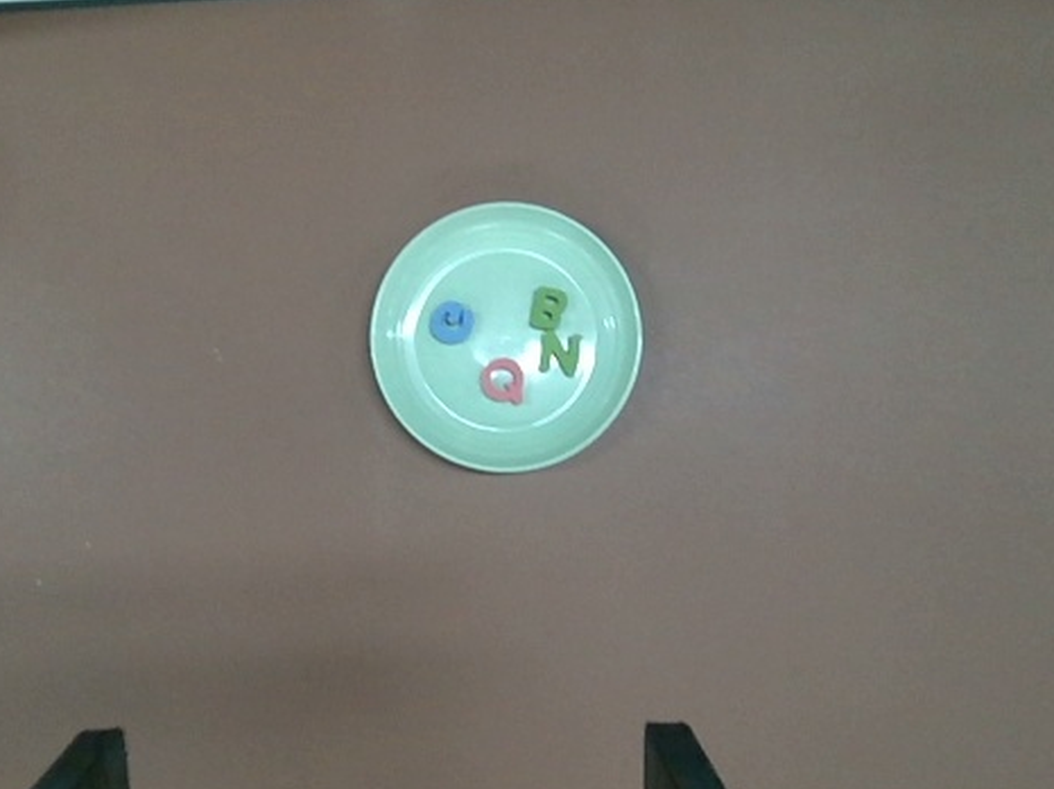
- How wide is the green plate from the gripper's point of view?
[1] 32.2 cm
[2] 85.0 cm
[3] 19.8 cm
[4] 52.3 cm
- 3
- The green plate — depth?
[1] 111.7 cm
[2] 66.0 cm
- 2
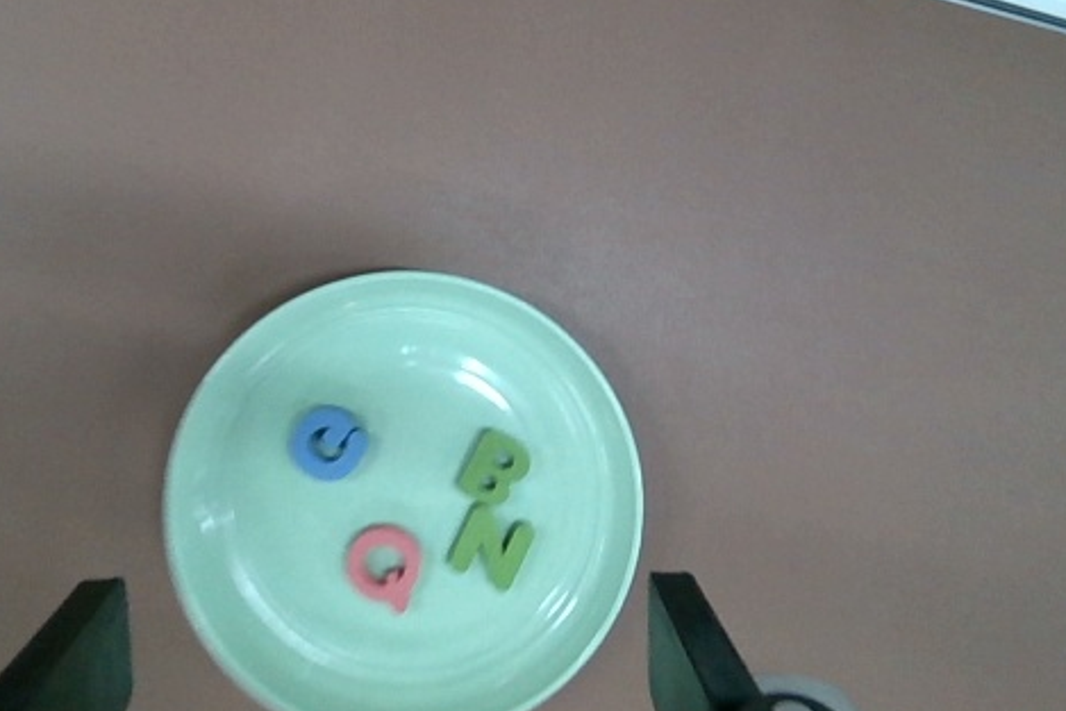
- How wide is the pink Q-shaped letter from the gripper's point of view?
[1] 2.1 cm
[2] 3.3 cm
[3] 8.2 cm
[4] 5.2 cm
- 2
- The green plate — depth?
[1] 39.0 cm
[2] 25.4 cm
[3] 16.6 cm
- 1
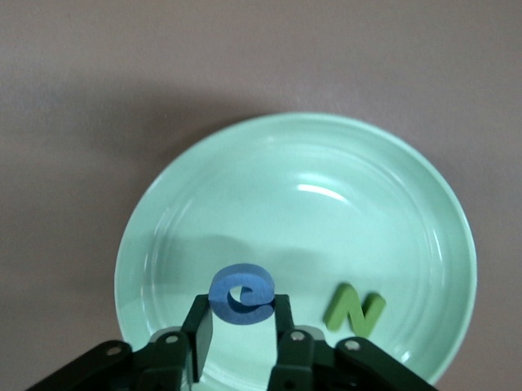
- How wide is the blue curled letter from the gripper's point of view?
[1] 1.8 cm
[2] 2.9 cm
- 2
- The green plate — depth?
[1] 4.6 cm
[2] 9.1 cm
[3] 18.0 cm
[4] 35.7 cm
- 3
